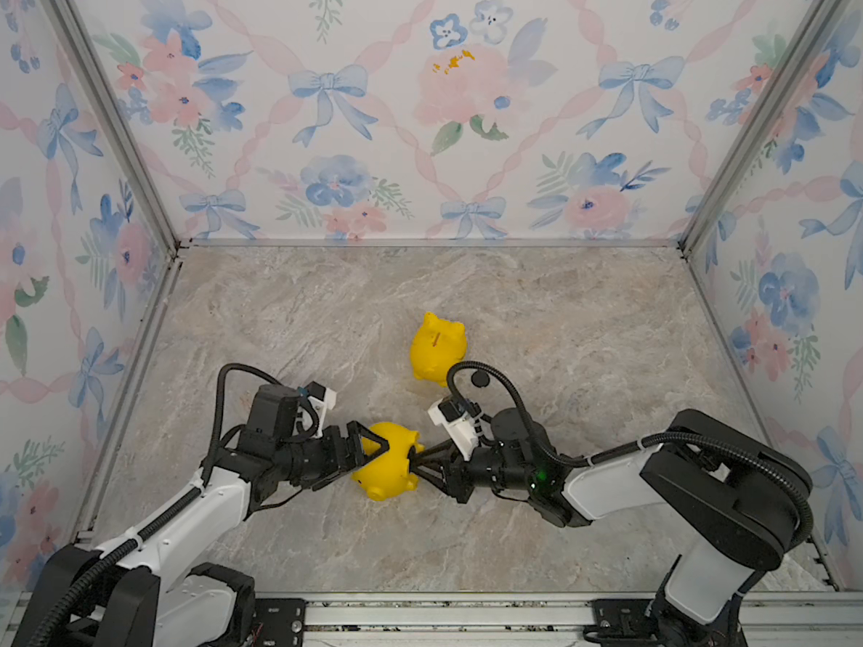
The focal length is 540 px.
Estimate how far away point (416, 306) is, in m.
1.126
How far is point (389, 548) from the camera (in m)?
0.829
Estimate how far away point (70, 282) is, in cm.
90.3
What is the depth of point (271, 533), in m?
0.841
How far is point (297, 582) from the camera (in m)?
0.800
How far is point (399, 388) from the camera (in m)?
1.000
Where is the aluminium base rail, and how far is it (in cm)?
(422, 640), 75.2 cm
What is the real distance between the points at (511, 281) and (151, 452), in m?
0.771
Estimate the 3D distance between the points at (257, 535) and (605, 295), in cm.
81.6
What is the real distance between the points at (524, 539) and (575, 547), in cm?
7.8
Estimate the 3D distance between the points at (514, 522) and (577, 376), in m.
0.308
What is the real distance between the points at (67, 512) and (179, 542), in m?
0.573
